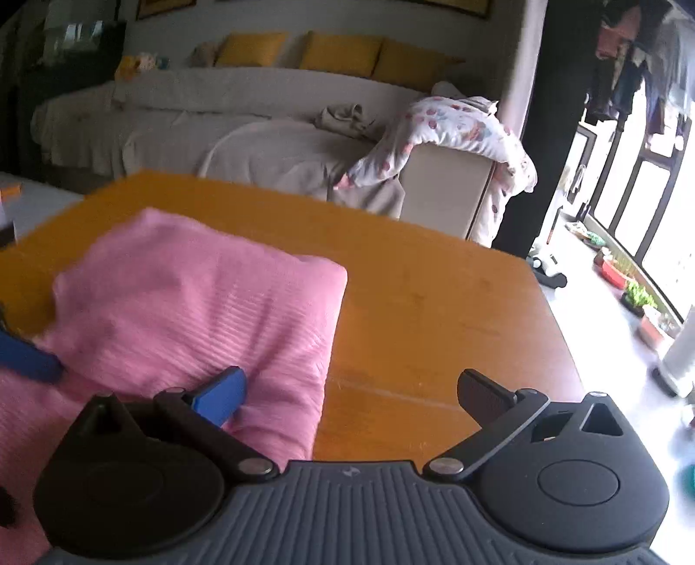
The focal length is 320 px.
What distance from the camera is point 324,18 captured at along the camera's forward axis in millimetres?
1248

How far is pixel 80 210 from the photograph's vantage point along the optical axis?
28.5cm

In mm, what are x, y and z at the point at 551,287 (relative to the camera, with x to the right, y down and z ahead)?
(1109, -49, 1558)

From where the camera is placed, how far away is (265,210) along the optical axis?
350mm

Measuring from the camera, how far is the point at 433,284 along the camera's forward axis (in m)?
0.292

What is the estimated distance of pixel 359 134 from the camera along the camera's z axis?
1.197m

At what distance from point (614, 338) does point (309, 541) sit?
6.292 feet

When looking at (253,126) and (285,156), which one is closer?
(285,156)

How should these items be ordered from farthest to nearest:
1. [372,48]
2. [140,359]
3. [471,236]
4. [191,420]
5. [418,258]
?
1. [372,48]
2. [471,236]
3. [418,258]
4. [140,359]
5. [191,420]

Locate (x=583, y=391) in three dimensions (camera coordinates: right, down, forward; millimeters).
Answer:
(193, 80, 211)

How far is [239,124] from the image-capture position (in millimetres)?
1108

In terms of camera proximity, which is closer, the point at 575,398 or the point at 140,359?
the point at 140,359

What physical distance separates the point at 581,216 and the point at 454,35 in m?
2.837

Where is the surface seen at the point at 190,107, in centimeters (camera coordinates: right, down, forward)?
(-90.8, -106.6, 144.4)

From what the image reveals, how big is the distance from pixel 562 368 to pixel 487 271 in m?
0.143

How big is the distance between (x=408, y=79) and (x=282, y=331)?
1.516m

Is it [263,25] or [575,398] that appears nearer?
[575,398]

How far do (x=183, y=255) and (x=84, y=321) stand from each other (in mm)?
70

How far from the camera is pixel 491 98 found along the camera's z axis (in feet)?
3.146

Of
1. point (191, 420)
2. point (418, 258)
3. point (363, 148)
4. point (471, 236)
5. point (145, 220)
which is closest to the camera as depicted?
point (191, 420)

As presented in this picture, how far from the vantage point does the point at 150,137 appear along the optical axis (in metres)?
1.009

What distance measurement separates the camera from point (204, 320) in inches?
5.88

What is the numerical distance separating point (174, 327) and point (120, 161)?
4.588 feet
